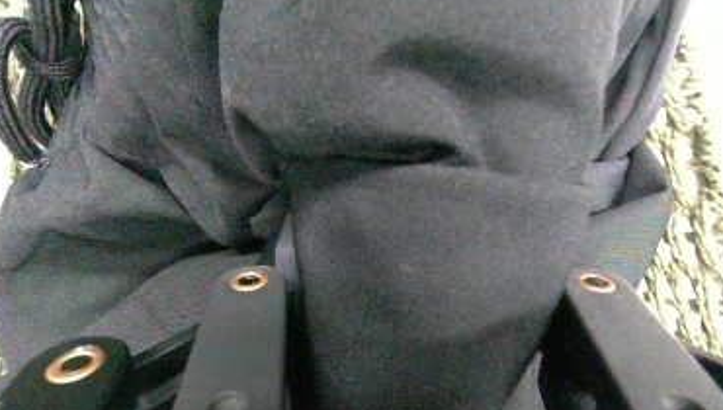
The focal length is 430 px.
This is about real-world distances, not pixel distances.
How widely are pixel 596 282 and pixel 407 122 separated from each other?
0.047 metres

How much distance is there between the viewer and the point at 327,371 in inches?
2.76

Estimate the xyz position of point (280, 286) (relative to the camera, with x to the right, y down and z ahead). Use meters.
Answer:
(-0.014, 0.014, 0.073)

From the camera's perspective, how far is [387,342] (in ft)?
0.215

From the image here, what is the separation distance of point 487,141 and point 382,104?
1.7 cm

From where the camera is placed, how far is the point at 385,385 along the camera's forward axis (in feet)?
0.220

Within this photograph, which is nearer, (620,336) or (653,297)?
(620,336)

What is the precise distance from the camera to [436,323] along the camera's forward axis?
0.064 metres

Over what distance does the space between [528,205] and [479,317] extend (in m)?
0.019

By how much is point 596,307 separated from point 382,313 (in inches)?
1.39

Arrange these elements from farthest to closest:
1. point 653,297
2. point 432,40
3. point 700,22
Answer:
1. point 700,22
2. point 653,297
3. point 432,40

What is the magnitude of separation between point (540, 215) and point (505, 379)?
0.090ft

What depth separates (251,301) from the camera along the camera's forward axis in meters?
0.069

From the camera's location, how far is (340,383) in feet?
0.227

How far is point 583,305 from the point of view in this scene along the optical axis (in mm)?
68

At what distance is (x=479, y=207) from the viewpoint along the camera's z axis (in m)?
0.064

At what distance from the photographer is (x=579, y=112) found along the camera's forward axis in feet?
0.213

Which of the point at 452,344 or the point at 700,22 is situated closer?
the point at 452,344

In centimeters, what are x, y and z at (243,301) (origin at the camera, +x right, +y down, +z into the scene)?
(-1.9, 1.6, 6.9)

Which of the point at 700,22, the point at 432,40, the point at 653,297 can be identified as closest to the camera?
the point at 432,40

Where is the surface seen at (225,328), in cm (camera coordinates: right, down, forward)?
(-2.0, 1.8, 6.3)

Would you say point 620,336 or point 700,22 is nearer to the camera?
point 620,336
